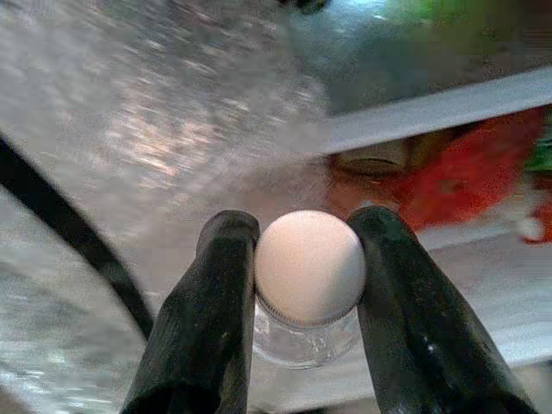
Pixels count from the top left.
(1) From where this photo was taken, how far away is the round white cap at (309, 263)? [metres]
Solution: In camera coordinates, the round white cap at (309, 263) has a depth of 0.083 m.
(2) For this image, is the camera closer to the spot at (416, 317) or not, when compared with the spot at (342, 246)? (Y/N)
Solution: Y
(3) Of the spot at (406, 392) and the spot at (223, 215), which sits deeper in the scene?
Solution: When the spot at (406, 392) and the spot at (223, 215) are compared by camera distance, the farther is the spot at (223, 215).
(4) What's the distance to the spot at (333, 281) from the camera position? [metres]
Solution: The z-distance from the camera to the spot at (333, 281) is 0.081 m.
